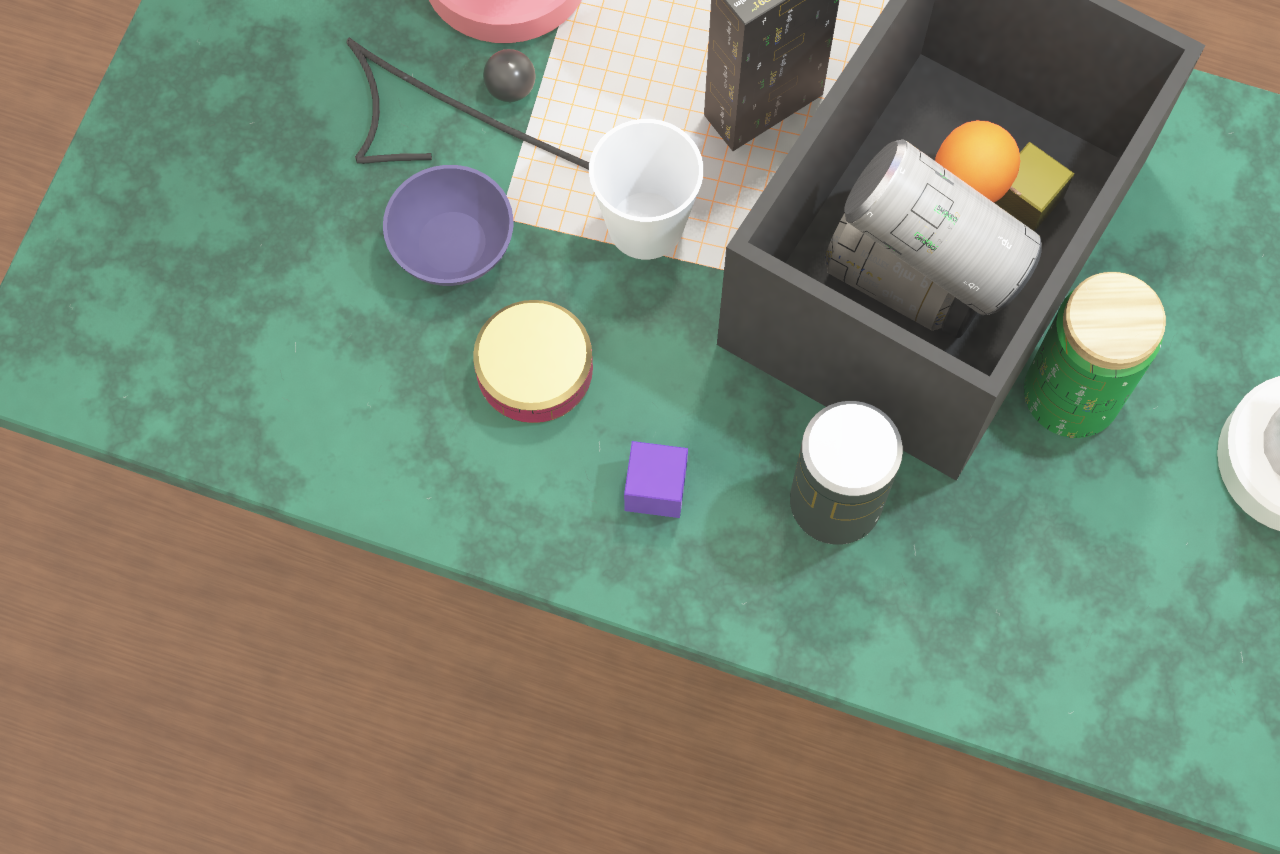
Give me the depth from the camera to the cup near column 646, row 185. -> Roughly 1.49 metres.
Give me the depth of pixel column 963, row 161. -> Roughly 1.39 metres.
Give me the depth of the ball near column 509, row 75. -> Roughly 1.50 metres.
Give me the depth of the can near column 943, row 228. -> Roughly 1.31 metres.
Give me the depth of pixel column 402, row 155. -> Roughly 1.51 metres.
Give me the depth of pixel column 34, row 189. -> Roughly 2.34 metres.
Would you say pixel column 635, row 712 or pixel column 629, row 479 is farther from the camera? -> Pixel column 635, row 712 is further.
